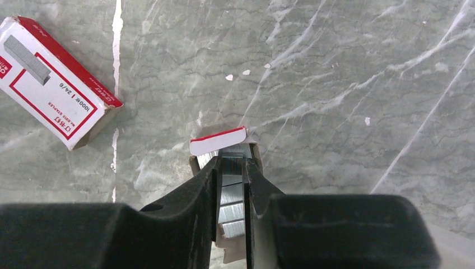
Straight-line range from the fingertips to the red-and-white box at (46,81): 11.4 cm.
